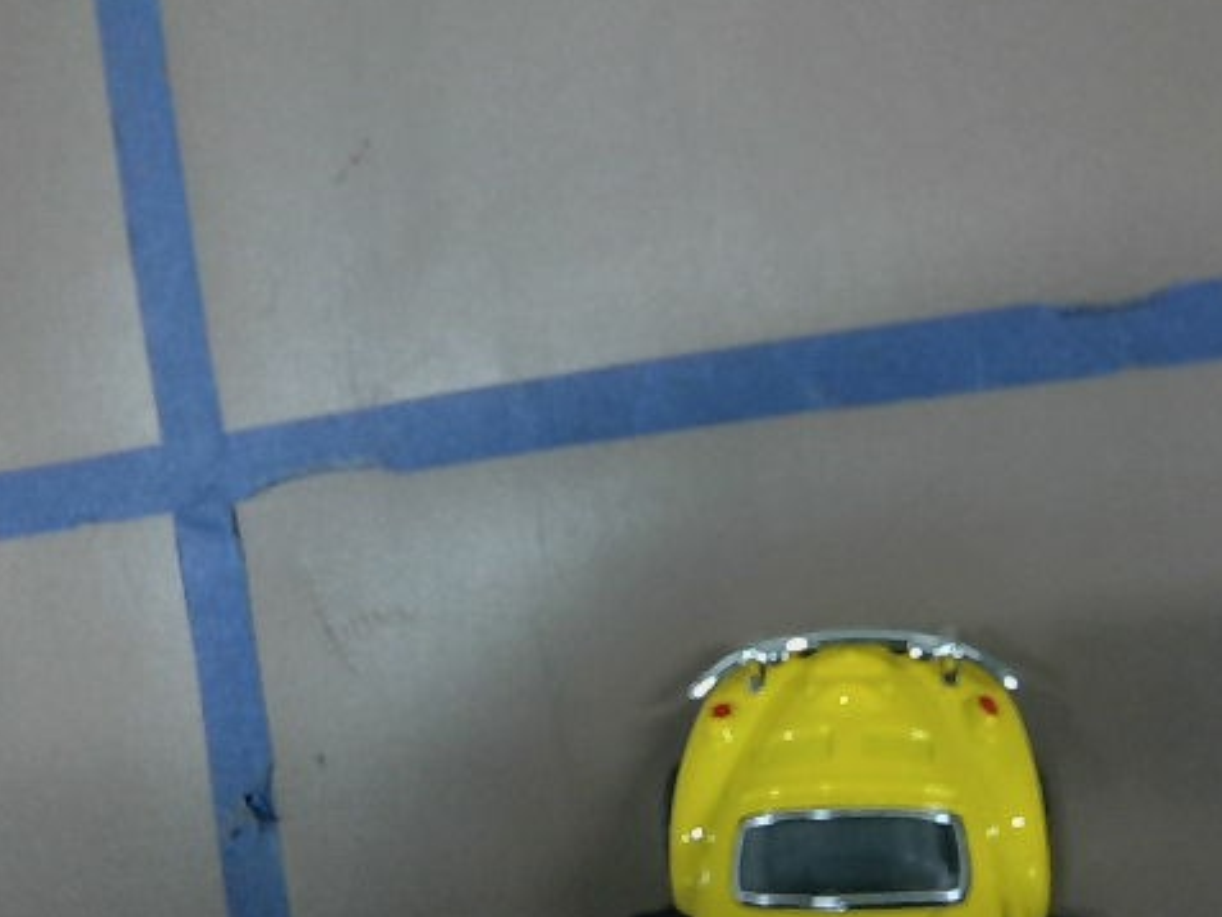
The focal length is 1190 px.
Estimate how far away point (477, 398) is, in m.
0.17
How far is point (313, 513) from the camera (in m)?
0.17
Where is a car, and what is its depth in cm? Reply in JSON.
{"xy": [856, 833], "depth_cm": 13.8}
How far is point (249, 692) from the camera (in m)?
0.17
